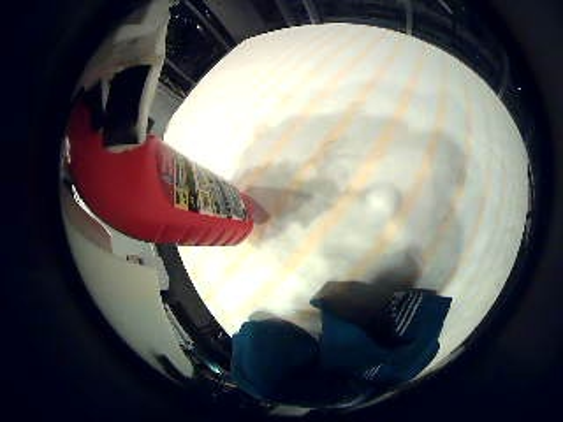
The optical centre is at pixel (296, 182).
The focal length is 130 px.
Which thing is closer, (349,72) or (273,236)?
(273,236)

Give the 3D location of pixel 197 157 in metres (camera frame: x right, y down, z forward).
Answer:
(-0.269, -0.047, 0.295)

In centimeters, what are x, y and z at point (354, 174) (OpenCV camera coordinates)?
(6.9, 0.0, 15.8)

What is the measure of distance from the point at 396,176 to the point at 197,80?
4.243 meters

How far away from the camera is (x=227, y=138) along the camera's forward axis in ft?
0.876

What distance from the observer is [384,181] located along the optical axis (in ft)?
0.469

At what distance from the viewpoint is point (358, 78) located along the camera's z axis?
0.205m

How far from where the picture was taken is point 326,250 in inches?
5.56

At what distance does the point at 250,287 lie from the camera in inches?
6.01

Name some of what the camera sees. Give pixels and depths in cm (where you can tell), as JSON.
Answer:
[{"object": "red spray bottle", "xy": [150, 185]}, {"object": "blue cloth", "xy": [335, 343]}, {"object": "pale table", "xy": [387, 141], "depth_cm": 15.5}]

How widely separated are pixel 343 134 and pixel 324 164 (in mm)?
53

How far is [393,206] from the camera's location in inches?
5.17

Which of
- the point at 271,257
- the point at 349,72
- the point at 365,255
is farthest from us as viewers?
the point at 349,72

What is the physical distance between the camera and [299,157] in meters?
0.191

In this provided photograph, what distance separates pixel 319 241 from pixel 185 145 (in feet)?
1.640

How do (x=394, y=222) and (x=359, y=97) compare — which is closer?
(x=394, y=222)

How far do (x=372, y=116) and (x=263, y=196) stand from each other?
0.202 meters

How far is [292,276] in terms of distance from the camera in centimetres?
14.2
